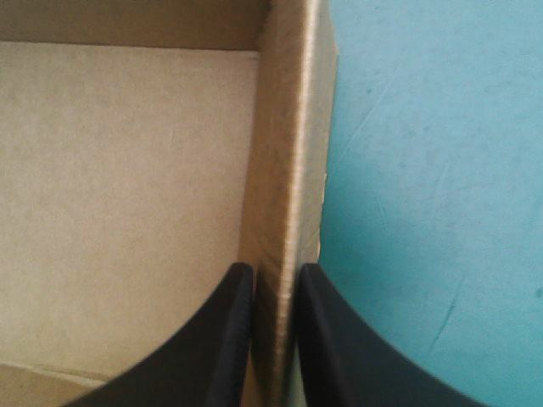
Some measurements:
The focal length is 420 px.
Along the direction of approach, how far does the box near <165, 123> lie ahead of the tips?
8.7 cm
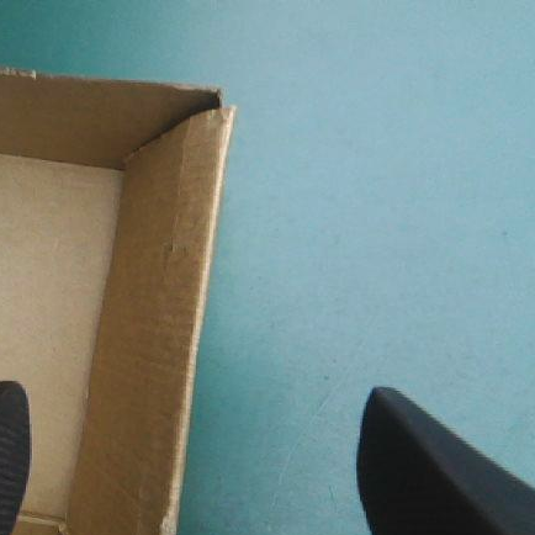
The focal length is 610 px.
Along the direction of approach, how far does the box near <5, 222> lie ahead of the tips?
19.1 cm
